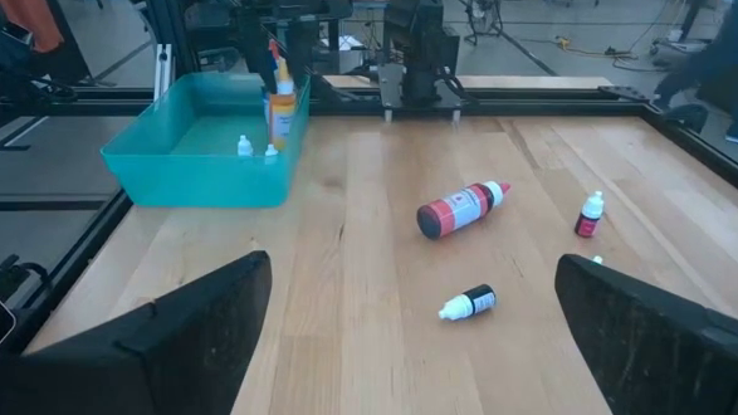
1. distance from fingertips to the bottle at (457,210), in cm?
The fingertips are 29.9cm from the bottle at (457,210).
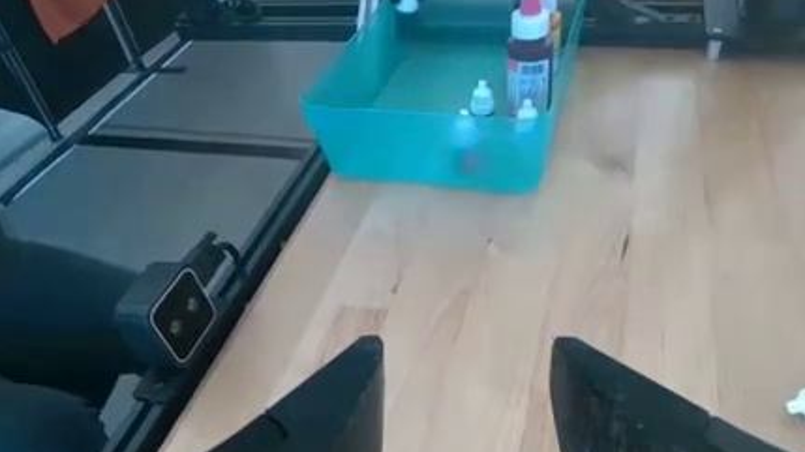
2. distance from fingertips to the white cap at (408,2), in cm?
The fingertips are 40.3cm from the white cap at (408,2).
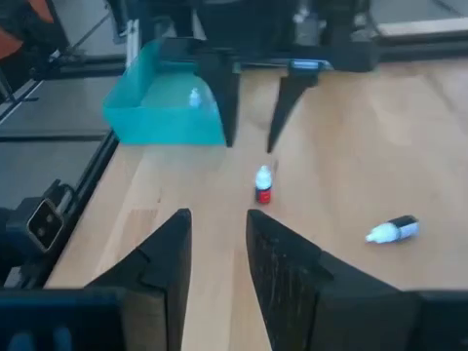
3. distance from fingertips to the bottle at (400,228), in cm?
The fingertips are 26.2cm from the bottle at (400,228).
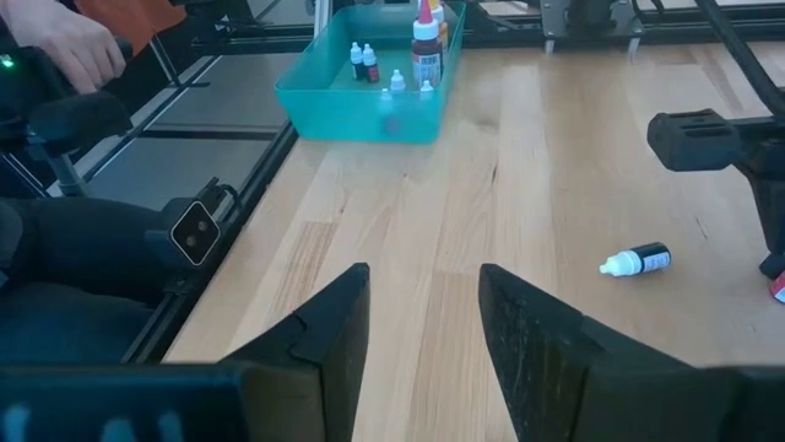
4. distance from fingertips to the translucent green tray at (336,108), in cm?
The fingertips are 35.3cm from the translucent green tray at (336,108).
